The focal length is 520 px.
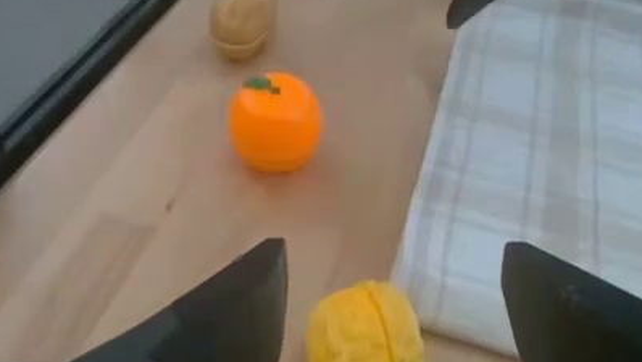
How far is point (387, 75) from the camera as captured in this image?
372mm

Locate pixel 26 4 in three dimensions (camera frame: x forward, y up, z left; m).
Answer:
(1.750, 0.580, 0.966)

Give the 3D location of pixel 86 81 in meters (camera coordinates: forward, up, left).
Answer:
(0.348, 0.065, 0.154)

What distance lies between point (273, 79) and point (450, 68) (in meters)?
0.148

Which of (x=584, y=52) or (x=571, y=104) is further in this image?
(x=584, y=52)

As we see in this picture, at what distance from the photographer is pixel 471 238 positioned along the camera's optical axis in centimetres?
28.2

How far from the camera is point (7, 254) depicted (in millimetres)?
270

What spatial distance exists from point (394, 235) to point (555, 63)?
7.94 inches

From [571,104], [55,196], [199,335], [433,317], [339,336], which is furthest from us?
[571,104]

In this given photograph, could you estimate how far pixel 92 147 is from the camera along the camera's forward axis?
31.7 cm

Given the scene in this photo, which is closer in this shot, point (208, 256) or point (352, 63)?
point (208, 256)

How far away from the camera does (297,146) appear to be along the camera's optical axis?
289 mm

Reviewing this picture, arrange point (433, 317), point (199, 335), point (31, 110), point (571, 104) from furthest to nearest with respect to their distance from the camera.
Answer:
point (571, 104), point (31, 110), point (433, 317), point (199, 335)

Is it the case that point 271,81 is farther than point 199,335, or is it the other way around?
point 271,81

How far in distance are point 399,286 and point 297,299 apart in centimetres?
5.1

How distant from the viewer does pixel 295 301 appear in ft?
0.853

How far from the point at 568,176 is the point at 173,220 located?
23.5 cm

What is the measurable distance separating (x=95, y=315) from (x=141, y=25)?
22.8cm

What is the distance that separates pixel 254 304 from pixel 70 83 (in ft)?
1.029

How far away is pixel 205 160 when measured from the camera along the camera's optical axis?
0.315 metres

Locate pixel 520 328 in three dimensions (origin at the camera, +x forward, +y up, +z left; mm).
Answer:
(96, -28, -38)

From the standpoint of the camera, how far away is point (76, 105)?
34.1cm

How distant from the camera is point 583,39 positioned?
1.316 feet
